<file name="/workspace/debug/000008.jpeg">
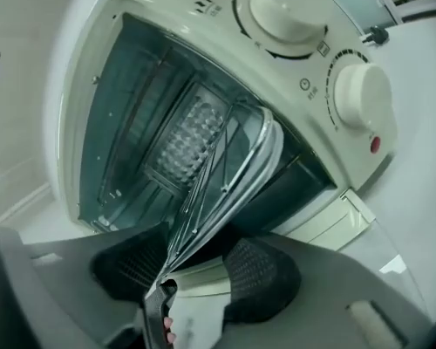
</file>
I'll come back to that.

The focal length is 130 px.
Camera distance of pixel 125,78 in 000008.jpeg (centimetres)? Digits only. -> 8.5
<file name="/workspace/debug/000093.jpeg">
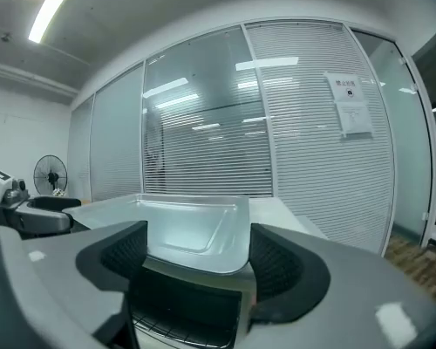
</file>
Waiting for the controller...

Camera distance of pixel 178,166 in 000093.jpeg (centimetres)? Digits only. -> 99.3
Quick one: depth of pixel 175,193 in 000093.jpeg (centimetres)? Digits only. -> 101.6
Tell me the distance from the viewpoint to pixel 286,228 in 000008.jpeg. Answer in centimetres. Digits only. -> 12.0
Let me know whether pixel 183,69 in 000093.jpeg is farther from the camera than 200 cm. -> nope
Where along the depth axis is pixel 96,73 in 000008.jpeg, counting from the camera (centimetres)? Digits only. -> 5.5
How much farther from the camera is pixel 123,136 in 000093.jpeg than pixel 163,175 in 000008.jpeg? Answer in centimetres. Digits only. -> 73.5
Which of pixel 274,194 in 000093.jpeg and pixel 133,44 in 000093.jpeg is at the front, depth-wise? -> pixel 274,194 in 000093.jpeg
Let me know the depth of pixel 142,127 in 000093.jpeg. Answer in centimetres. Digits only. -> 104.0
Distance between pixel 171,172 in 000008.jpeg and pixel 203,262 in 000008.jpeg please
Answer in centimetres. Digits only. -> 26.8
